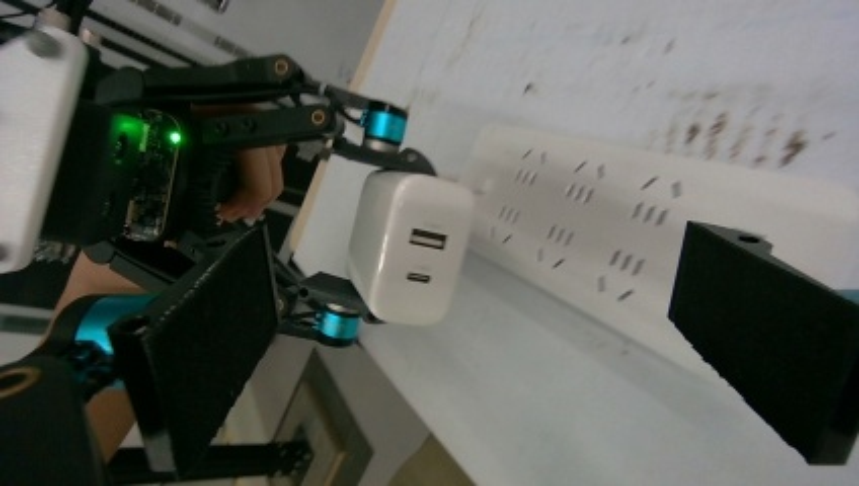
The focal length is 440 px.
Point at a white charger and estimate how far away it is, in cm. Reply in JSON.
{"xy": [416, 207], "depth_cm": 13.3}
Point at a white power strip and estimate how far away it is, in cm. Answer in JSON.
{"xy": [588, 205], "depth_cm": 23.3}
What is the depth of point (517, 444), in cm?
26.0
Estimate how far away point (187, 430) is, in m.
0.07
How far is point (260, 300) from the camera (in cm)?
9.1
